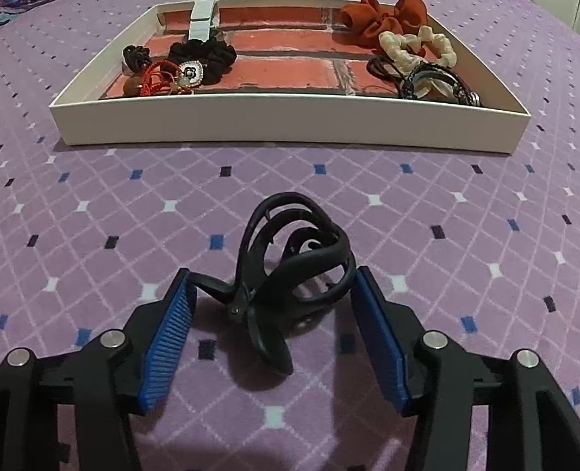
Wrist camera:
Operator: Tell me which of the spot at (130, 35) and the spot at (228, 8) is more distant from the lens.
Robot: The spot at (228, 8)
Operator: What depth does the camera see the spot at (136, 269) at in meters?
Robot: Around 0.140 metres
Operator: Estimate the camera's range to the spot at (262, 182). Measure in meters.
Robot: Around 0.178 metres
